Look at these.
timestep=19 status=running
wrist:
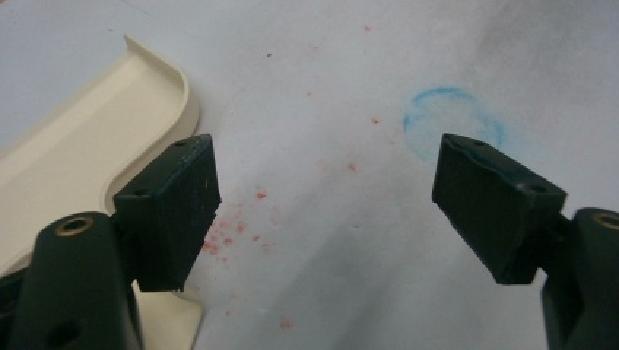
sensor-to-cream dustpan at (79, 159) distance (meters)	0.180
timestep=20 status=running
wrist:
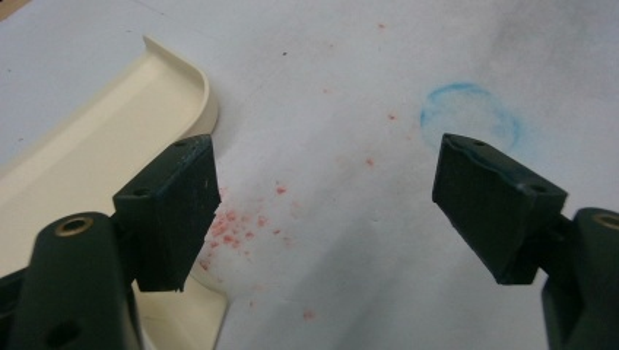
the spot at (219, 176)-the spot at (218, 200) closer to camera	spot at (218, 200)
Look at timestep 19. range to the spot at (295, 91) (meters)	0.180
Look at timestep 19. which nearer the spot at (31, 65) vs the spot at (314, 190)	spot at (314, 190)
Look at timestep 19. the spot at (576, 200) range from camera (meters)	0.128
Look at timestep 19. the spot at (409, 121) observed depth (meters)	0.158
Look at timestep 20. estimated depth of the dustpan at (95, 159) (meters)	0.186
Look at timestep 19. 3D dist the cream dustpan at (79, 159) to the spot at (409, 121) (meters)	0.184
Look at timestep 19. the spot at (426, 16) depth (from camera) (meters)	0.191
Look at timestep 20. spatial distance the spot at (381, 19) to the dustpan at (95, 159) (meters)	0.195
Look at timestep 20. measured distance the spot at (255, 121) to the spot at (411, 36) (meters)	0.106
